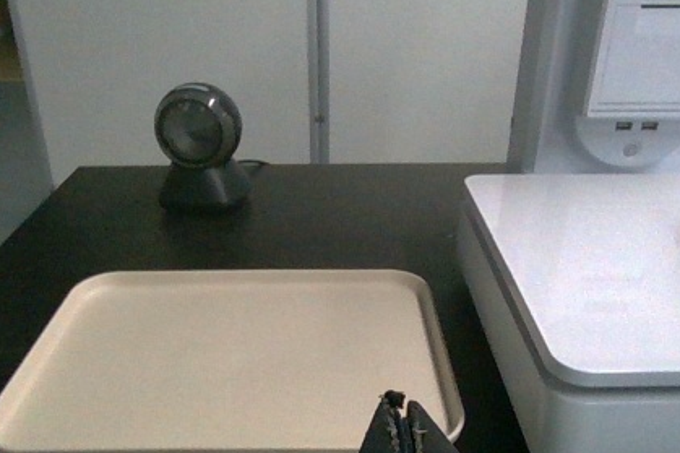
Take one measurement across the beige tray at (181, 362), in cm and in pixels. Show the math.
Actual span ≈ 30.2 cm
Edge pixels: (21, 364), (448, 361)
Apparent span = √((448 - 21)² + (364 - 361)²) = 427 px
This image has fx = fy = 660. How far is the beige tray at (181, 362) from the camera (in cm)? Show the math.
Distance from the camera = focal length · actual span / apparent span = 660 · 30.2 / 427 = 46.7 cm
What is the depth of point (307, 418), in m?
0.420
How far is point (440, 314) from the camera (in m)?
0.530
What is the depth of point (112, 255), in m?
0.630
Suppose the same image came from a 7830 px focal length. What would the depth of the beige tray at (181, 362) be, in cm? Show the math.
Distance from the camera = focal length · actual span / apparent span = 7830 · 30.2 / 427 = 553.8 cm
